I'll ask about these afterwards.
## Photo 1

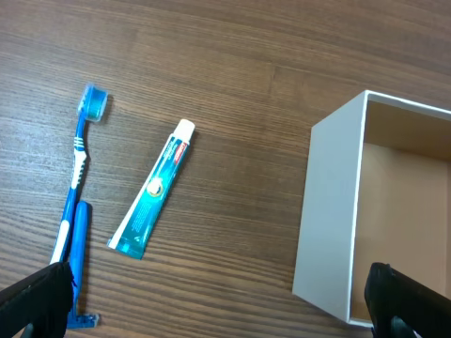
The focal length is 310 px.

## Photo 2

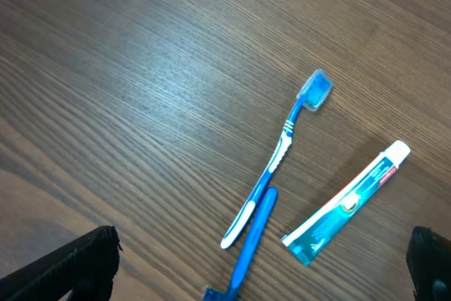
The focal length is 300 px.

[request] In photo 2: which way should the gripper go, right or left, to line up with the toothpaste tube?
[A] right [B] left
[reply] [A] right
